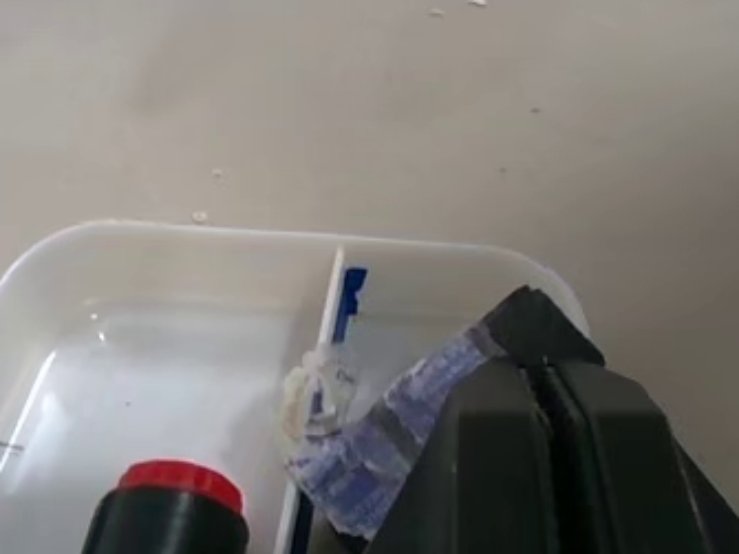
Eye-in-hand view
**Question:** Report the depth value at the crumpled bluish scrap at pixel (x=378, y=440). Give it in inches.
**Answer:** 4.8 in

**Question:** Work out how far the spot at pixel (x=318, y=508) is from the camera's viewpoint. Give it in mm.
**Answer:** 123 mm

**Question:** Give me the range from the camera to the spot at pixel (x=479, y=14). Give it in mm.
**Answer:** 218 mm

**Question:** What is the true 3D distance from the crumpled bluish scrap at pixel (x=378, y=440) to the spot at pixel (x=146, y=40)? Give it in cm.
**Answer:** 12.7 cm

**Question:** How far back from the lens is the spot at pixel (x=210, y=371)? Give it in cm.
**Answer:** 14.3 cm

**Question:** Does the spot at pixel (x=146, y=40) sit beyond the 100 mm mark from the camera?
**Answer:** yes

